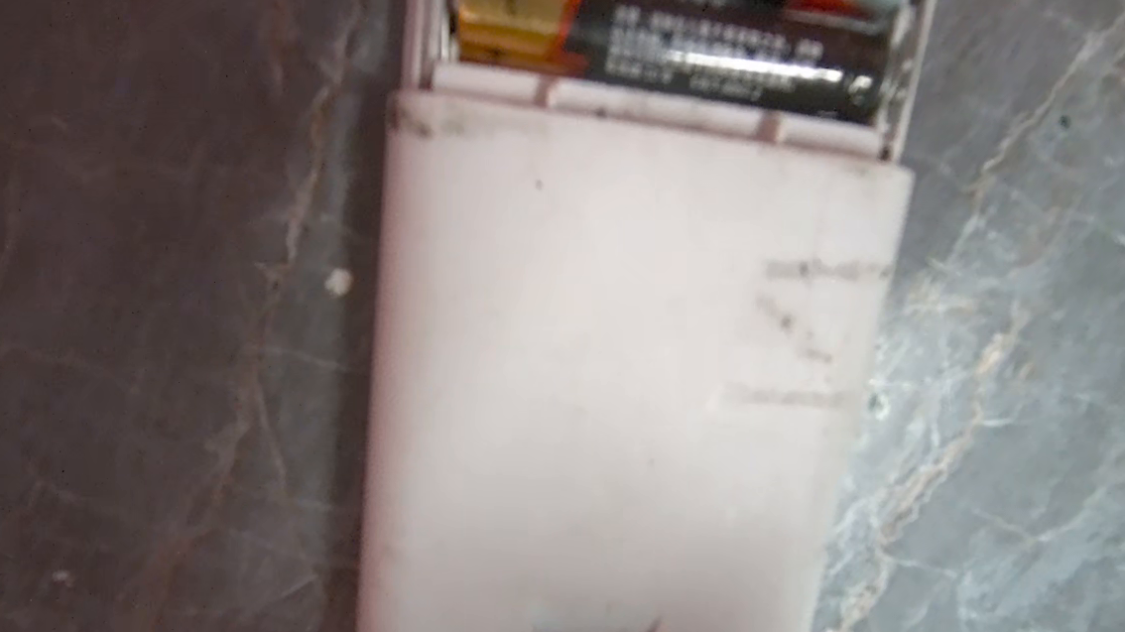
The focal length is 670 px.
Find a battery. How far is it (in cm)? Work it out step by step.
Location: (575, 20)
Opposite edges: (455, 0), (881, 71)
Apparent size = √((881 − 455)² + (71 − 0)²) = 432 px
Actual size ≈ 4.3 cm
Distance from the camera = focal length × actual size ÷ apparent size = 670 × 4.3 ÷ 432 = 6.7 cm
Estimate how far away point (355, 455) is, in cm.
8.8
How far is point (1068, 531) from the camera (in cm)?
9.2
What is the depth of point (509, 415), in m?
0.070
